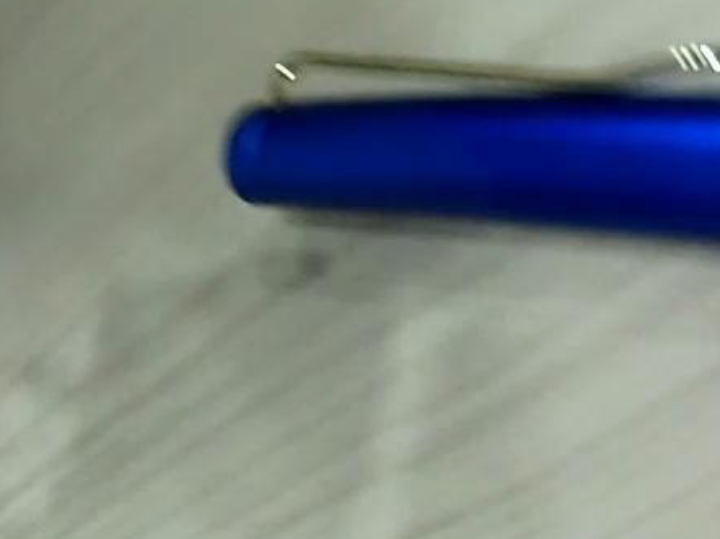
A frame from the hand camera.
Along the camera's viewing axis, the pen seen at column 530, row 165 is 0.083 m out.
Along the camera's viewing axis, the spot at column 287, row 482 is 0.104 m out.
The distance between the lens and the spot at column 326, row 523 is 0.099 m.
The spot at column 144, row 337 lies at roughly 0.128 m from the camera.
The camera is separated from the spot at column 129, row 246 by 0.136 m.
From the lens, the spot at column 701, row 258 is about 0.082 m away.
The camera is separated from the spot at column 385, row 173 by 0.093 m.
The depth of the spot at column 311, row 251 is 0.112 m.
